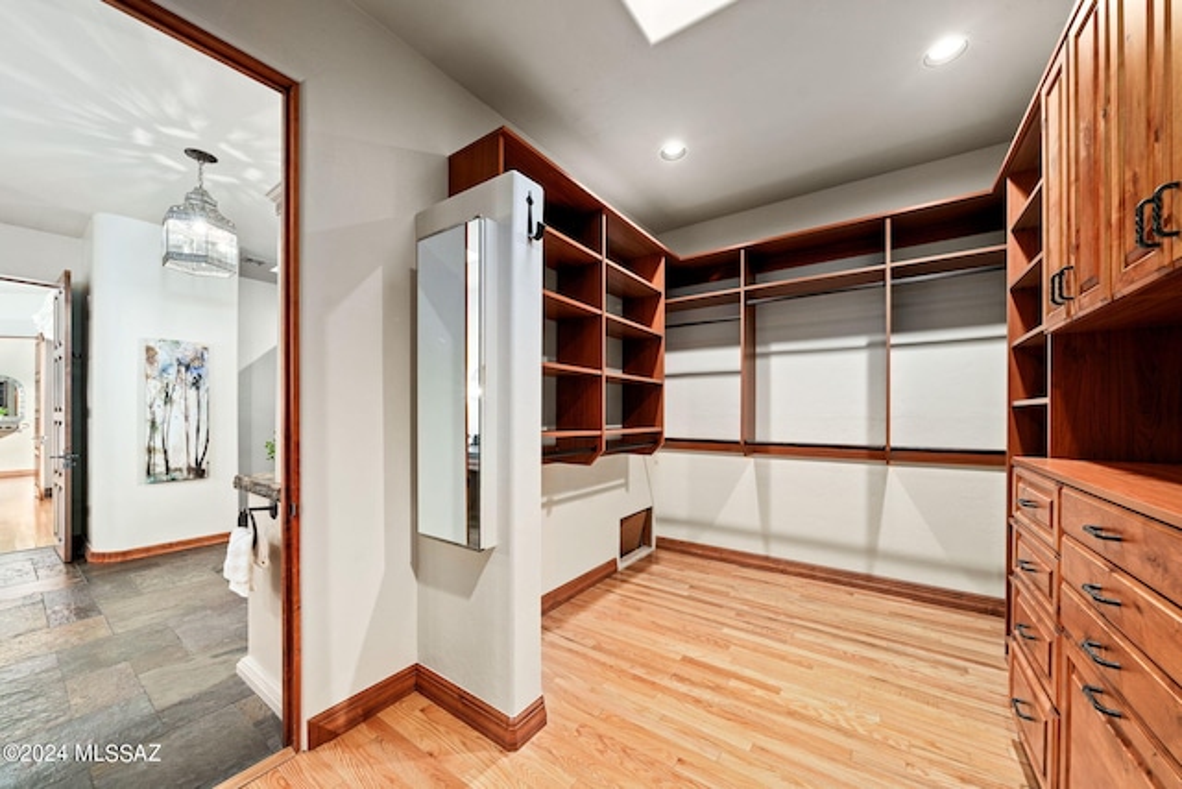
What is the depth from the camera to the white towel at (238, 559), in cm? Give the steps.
Edge pixels: (243, 511), (237, 595)
Physical size parallel to the image plane ≈ 36.0 cm
Size in pixels = √((243 − 237)² + (595 − 511)²) = 84 px
Focal length ≈ 440 px
Depth = focal length × physical size ÷ size in pixels = 440 × 36.0 ÷ 84 = 188.6 cm
